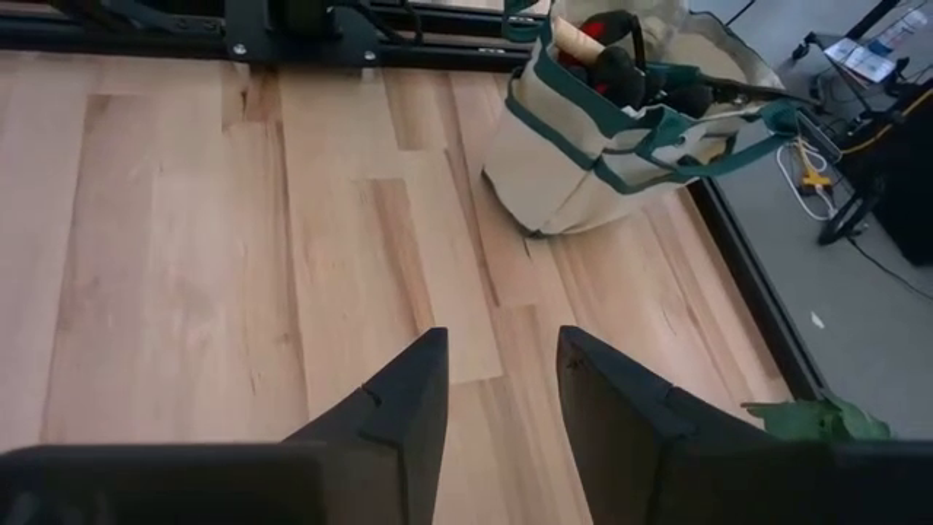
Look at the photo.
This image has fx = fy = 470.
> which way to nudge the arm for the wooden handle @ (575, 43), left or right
Right
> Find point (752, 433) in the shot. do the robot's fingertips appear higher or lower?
Higher
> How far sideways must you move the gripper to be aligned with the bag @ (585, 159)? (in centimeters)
Right: 6.6 centimeters
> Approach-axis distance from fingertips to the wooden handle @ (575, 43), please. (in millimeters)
238 millimeters
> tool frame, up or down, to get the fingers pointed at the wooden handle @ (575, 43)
Up
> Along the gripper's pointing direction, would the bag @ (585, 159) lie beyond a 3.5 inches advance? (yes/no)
Yes
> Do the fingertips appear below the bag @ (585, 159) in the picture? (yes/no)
Yes
